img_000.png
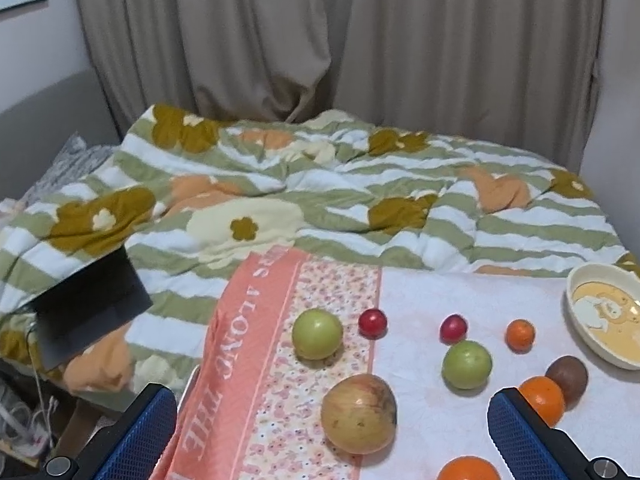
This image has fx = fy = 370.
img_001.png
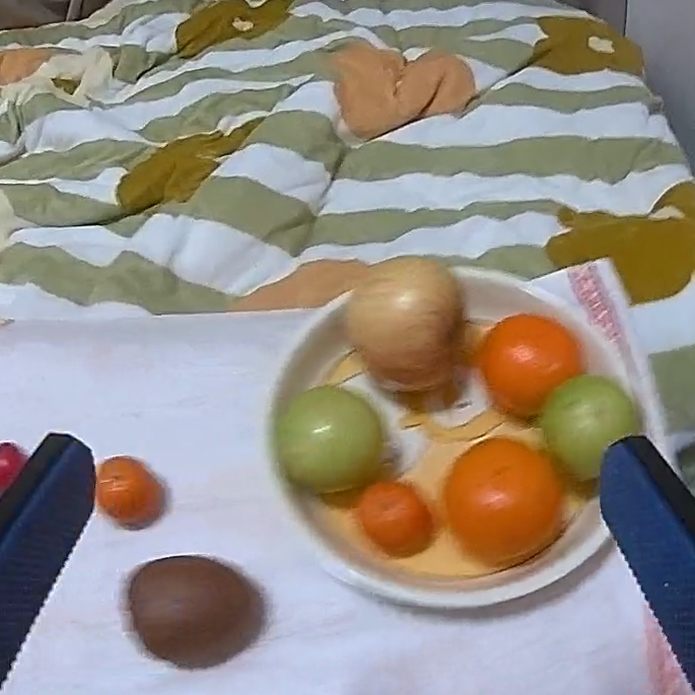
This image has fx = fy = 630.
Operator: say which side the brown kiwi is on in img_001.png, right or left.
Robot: Left.
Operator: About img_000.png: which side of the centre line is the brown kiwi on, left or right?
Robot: Right.
